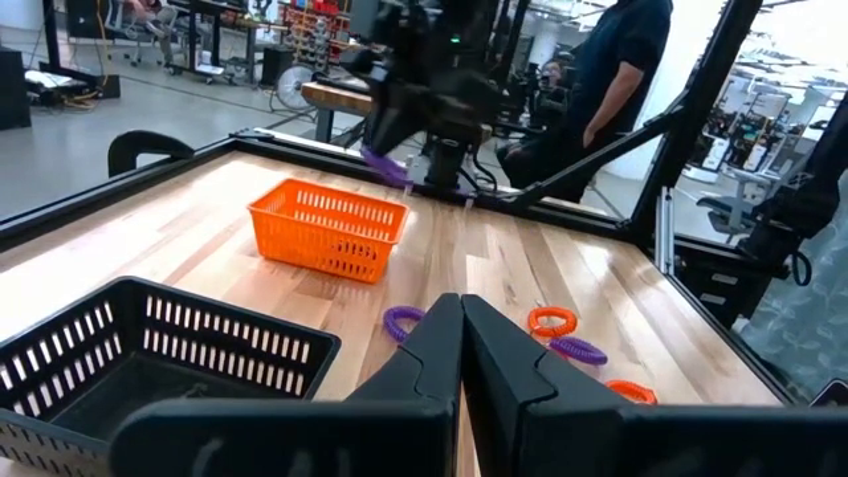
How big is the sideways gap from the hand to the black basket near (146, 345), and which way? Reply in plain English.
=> Relative to the jaws, the side-to-side position of the black basket near (146, 345) is 204mm to the left.
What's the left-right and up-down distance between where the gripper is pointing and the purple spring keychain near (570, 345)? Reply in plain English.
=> To aim the arm at the purple spring keychain near (570, 345), jog it 124mm to the right and 173mm down.
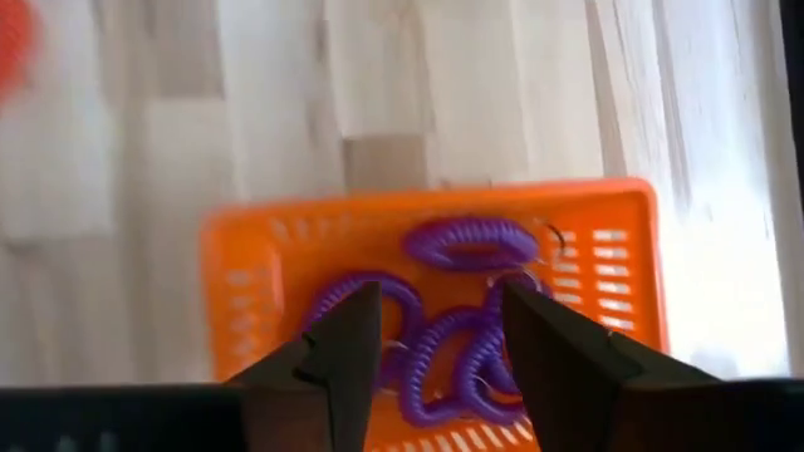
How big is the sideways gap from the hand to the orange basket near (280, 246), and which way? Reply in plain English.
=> Relative to the jaws, the side-to-side position of the orange basket near (280, 246) is 63mm to the left.
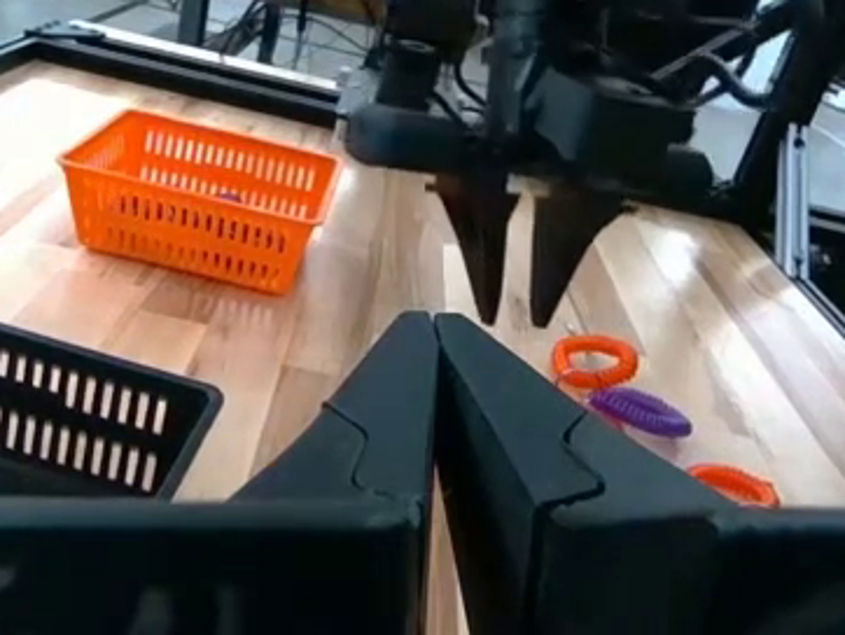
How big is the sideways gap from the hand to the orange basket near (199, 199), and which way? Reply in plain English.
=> Relative to the jaws, the side-to-side position of the orange basket near (199, 199) is 108mm to the left.
